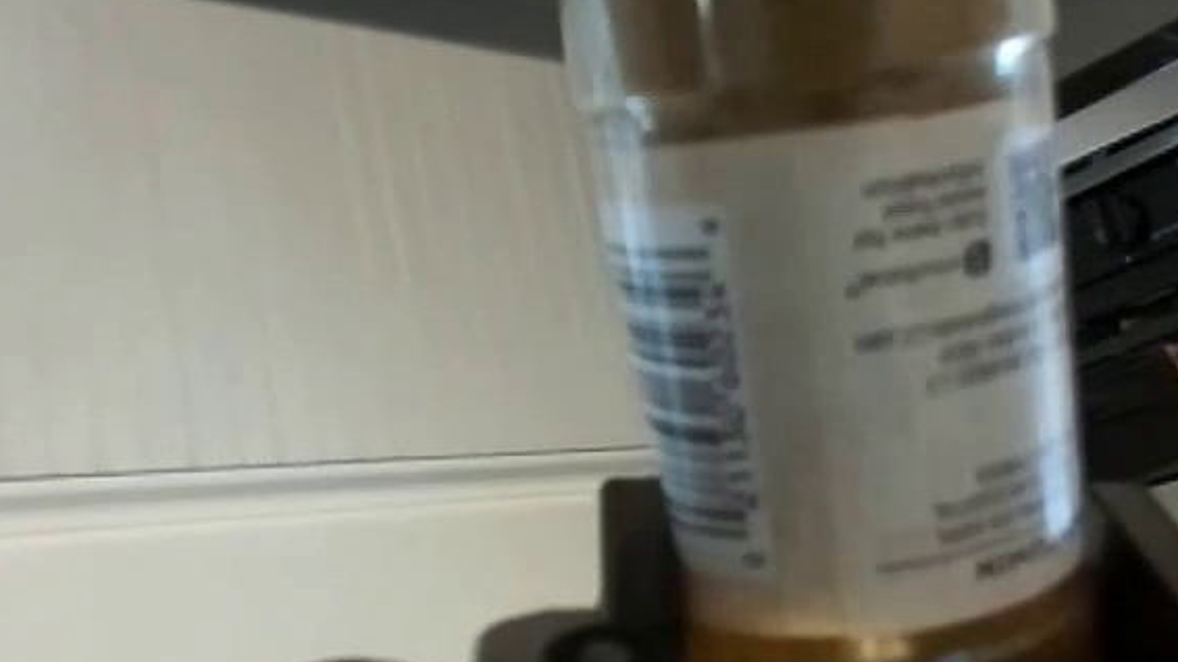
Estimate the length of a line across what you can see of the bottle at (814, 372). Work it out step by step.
Real size ≈ 3.9 cm
Edge pixels: (641, 393), (1069, 343)
Size in the image = √((1069 - 641)² + (393 - 343)²) = 431 px
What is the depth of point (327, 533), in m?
1.482
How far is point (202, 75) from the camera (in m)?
1.519
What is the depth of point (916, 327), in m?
0.130
